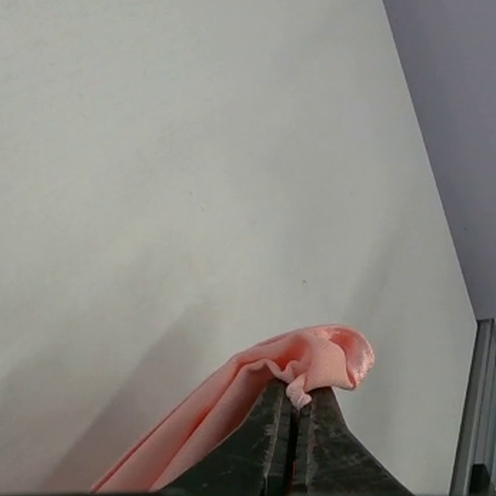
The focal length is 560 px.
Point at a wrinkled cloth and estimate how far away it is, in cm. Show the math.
Location: (310, 358)
Opposite edges: (114, 464), (362, 337)
Span in the image = sqrt((362 - 114)^2 + (464 - 337)^2) = 279 px
Actual span ≈ 7.6 cm
Depth = focal length * actual span / span in the image = 560 * 7.6 / 279 = 15.3 cm
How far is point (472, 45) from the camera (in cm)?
48.5
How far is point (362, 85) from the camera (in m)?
0.377
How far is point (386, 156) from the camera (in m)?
0.405
